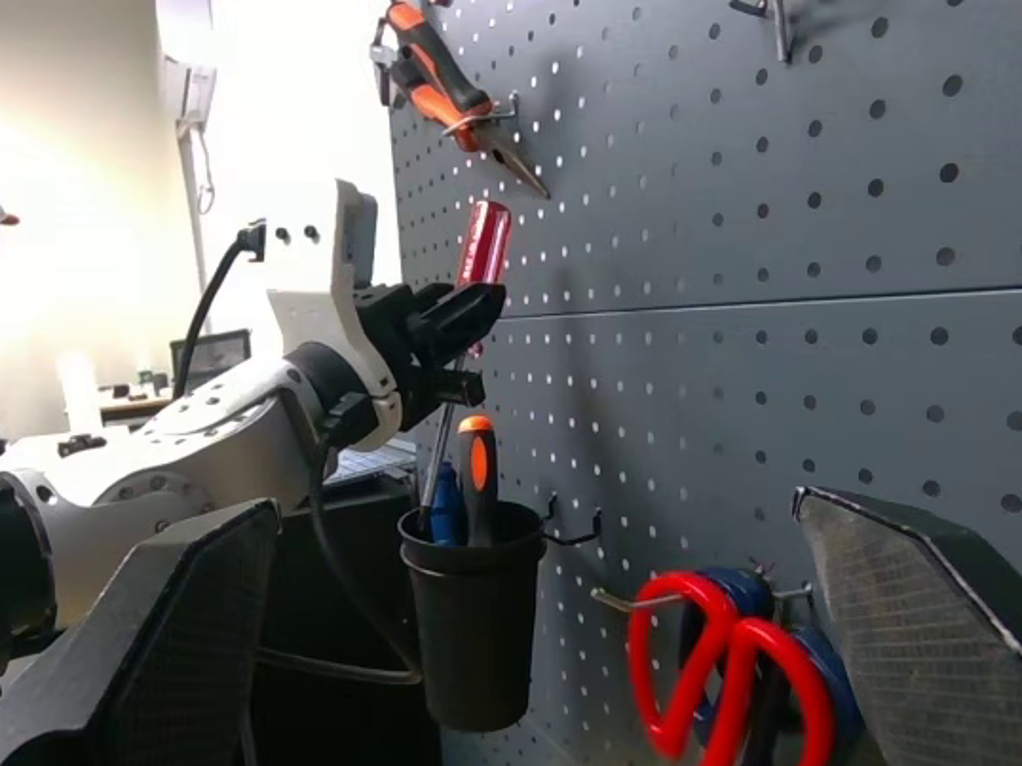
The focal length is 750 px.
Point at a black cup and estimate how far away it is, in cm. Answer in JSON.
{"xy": [473, 593], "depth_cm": 39.5}
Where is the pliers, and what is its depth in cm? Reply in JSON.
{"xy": [424, 67], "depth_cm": 43.7}
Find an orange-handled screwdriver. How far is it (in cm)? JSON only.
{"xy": [477, 441], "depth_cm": 42.0}
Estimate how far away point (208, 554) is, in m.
0.082
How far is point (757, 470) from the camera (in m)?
0.293
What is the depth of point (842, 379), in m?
0.251
